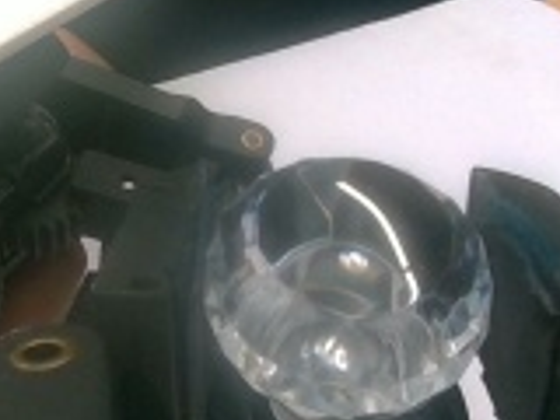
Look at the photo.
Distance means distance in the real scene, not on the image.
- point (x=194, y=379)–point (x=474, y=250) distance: 4 cm
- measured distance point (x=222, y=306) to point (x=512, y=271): 3 cm
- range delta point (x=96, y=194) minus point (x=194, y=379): 7 cm
